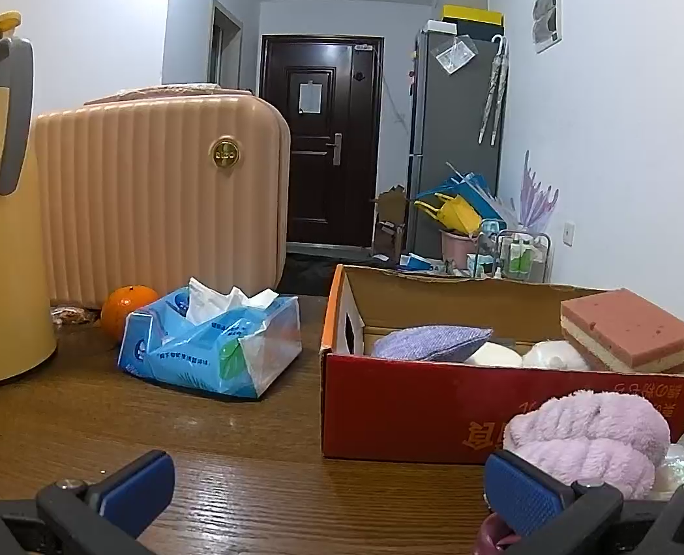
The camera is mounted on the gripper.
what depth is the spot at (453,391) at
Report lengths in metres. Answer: approx. 0.266 metres
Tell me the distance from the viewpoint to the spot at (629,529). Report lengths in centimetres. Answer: approx. 7.6 centimetres
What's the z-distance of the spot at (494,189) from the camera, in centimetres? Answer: approx. 295.9 centimetres
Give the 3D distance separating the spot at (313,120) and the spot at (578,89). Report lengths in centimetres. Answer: approx. 325.2 centimetres
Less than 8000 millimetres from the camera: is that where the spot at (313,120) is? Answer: yes
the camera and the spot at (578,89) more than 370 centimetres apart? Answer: no
